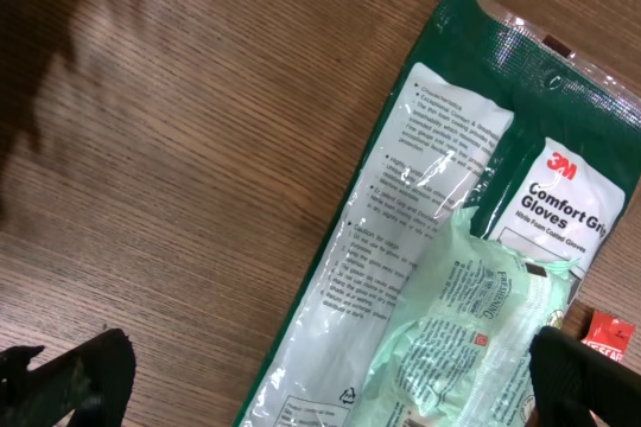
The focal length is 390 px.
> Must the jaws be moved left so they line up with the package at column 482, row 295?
no
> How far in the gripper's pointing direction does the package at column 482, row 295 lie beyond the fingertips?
51 mm
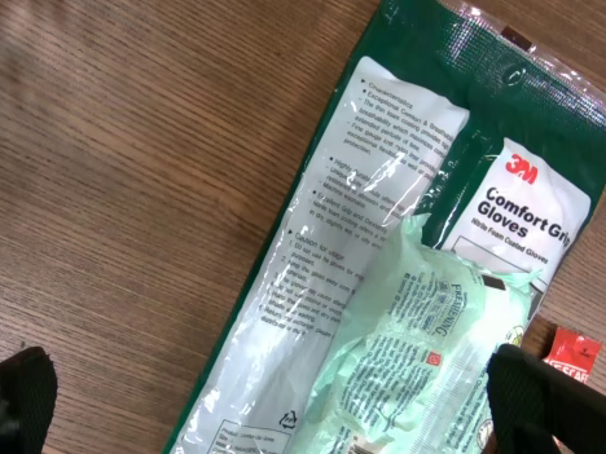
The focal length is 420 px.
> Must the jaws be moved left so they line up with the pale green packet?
no
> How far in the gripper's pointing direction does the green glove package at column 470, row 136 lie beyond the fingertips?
107 mm
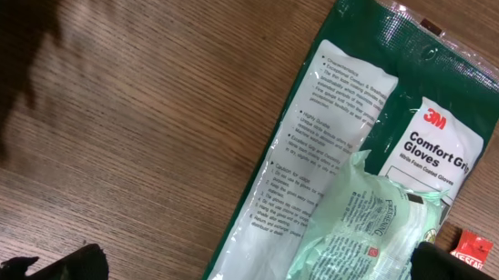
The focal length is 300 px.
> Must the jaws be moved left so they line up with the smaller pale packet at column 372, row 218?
no
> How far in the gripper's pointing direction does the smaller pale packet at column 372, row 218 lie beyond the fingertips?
49 mm
